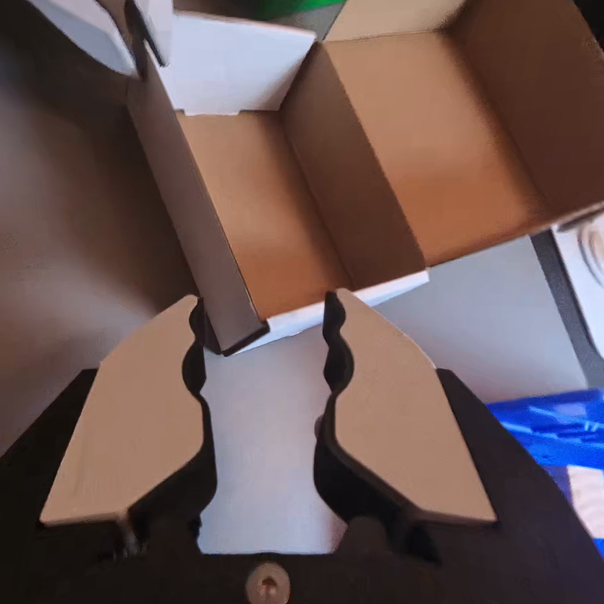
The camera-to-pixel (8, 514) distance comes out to 0.06 m.
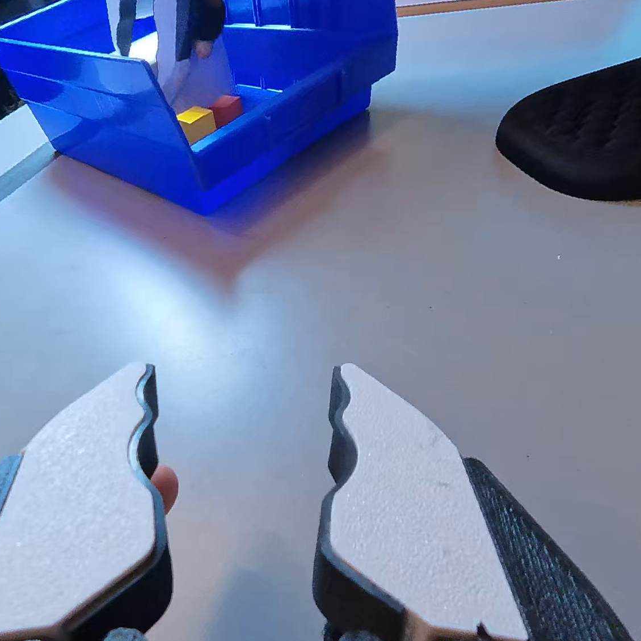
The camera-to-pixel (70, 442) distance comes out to 0.08 m.
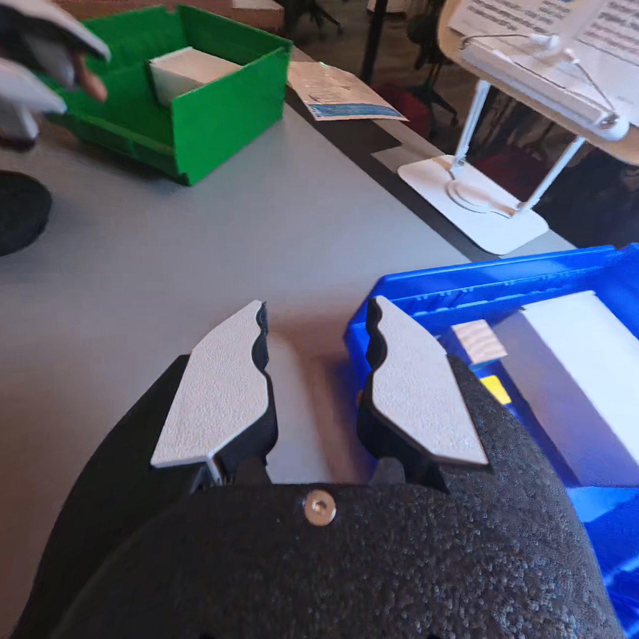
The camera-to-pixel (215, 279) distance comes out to 0.29 m.
